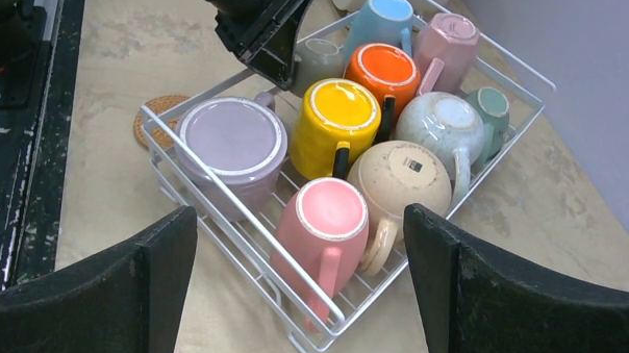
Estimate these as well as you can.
Would the gripper still be short of the pink mug located at [447, 44] after advancing 20cm in the direction it points? Write 1 for yes and 0 for no.
1
hey which is nearer the gripper tips, the yellow mug located at [338, 122] or the orange mug located at [380, 67]? Tell me briefly.
That's the yellow mug.
Tell me the sideways offset of the pink mug located at [447, 44] relative to the end effector. Tell me briefly.
Just about 17.0cm right.
